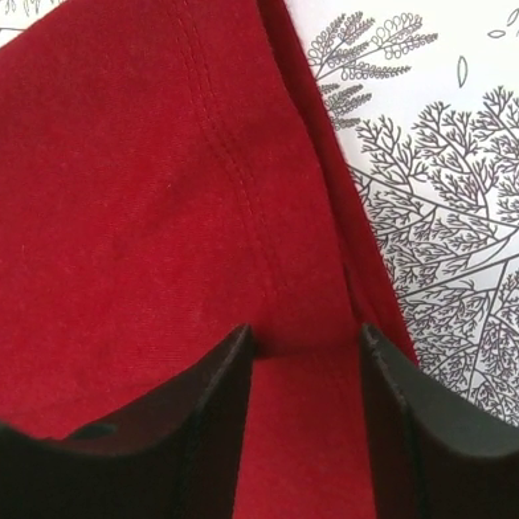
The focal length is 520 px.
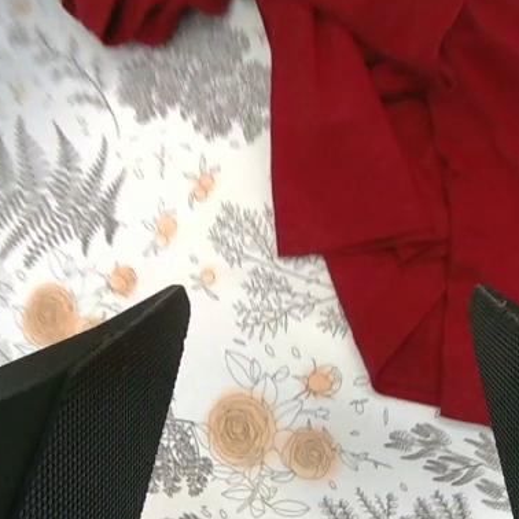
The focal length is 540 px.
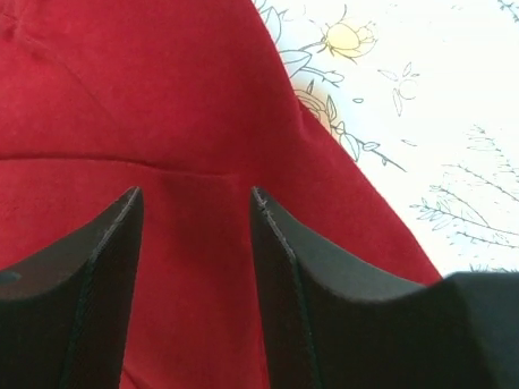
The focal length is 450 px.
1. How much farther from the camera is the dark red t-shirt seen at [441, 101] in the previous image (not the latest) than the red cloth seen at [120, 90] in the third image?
4.4 inches
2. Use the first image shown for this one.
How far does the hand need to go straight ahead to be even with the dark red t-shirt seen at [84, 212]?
around 1.5 inches
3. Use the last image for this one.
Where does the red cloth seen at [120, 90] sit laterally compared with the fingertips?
left: 1.2 inches
